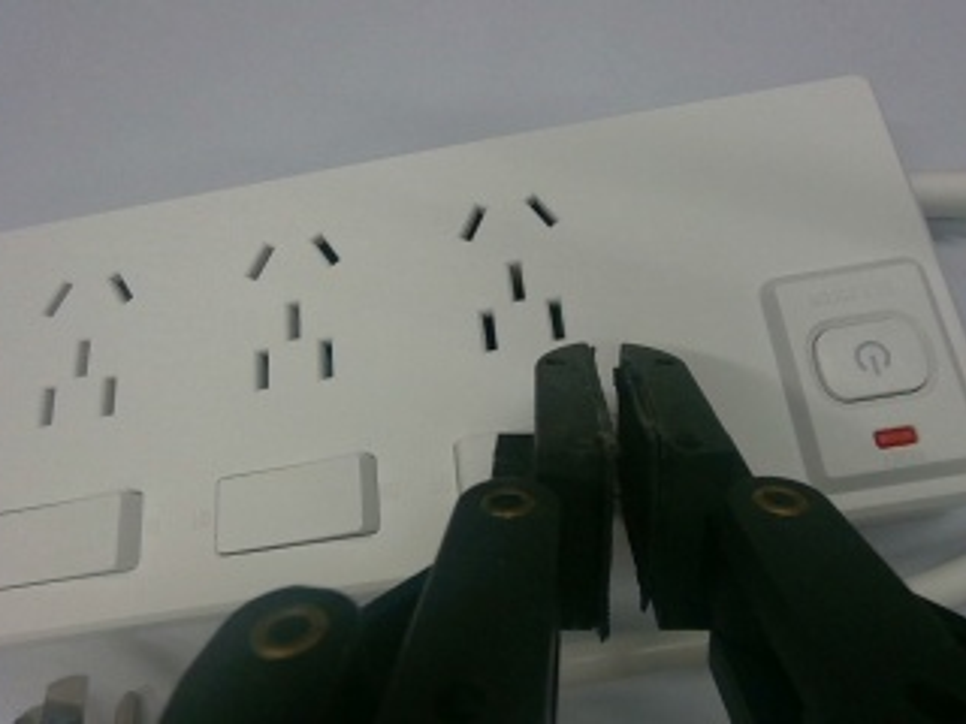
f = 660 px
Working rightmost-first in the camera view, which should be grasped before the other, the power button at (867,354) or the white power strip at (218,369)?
the power button

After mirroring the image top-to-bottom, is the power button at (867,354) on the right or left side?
right

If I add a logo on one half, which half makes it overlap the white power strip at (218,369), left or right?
left

